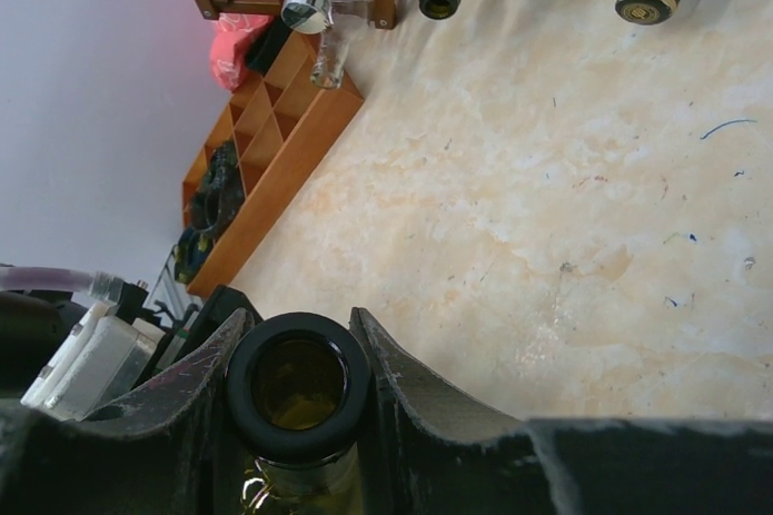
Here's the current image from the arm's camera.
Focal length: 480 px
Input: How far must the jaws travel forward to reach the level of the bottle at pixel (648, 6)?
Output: 180mm along the approach axis.
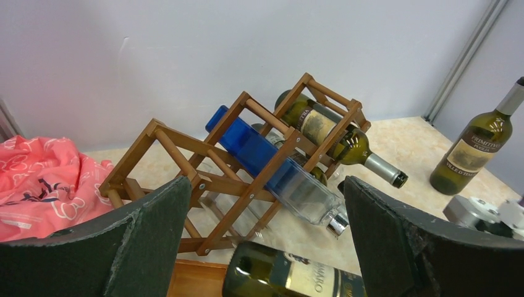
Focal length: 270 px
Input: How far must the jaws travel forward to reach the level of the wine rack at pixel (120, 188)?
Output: 108mm along the approach axis.
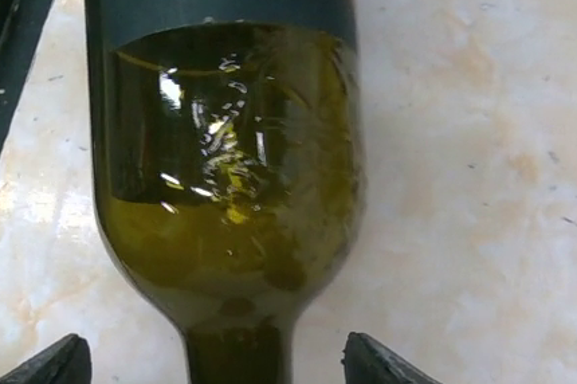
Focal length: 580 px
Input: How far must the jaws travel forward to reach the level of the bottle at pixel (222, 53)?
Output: 37mm along the approach axis.
